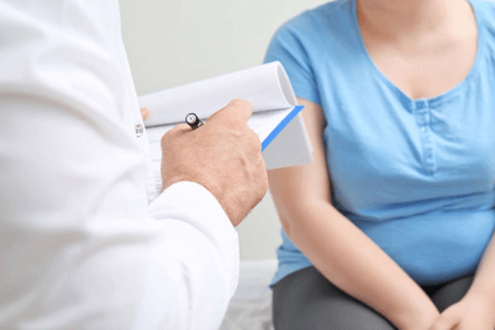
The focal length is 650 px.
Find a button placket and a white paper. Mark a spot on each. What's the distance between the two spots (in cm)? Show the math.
Button placket: at (425, 135), depth ≈ 101.0 cm
White paper: at (218, 97), depth ≈ 88.2 cm
Offset across the image ≈ 31.1 cm
Depth offset = 101.0 - 88.2 = 12.8 cm
Distance = √(offset across the image² + depth offset²) = √(31.1² + 12.8²) = 33.6 cm
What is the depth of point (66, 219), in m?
0.528
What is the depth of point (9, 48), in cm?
52.5
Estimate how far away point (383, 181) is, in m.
0.994
